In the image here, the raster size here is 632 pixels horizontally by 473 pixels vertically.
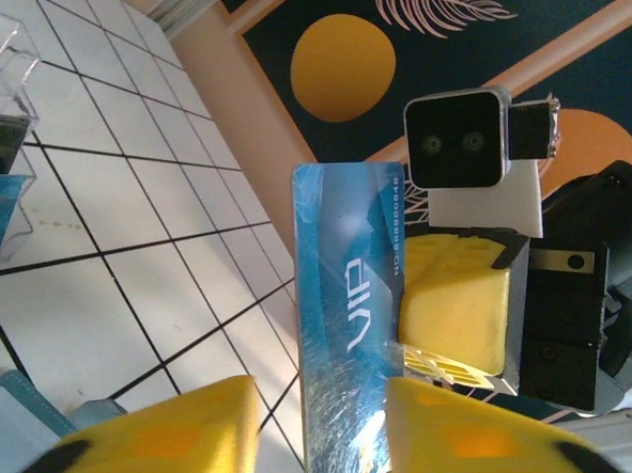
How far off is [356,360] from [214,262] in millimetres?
390

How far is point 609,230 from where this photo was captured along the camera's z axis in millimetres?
218

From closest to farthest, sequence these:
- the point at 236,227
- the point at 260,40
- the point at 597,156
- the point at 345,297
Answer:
the point at 345,297, the point at 236,227, the point at 597,156, the point at 260,40

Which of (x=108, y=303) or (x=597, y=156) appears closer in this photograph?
(x=108, y=303)

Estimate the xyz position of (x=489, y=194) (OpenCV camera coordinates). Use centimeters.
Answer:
(7.6, -1.8, 18.7)

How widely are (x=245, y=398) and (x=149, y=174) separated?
41.3 cm

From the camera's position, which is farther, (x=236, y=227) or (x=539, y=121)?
(x=236, y=227)

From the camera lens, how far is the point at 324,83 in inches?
28.67

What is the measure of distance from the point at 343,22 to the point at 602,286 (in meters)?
0.668

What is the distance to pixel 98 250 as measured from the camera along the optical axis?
0.331m

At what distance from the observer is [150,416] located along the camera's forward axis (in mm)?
71

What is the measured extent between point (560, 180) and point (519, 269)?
59.9 centimetres

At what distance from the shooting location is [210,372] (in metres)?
0.370

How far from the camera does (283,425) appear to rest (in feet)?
1.389

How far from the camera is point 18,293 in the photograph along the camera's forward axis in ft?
0.828

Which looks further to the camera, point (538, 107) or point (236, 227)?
point (236, 227)

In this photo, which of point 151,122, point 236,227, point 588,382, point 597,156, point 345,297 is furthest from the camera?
point 597,156

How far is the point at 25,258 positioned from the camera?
269 millimetres

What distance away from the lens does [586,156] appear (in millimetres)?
635

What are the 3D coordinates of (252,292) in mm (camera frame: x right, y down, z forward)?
(-78, 69, 522)

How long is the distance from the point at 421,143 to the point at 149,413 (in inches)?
6.34

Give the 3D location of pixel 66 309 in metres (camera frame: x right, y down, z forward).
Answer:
(-0.165, 0.048, 0.276)

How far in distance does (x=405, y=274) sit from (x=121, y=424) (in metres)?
0.093
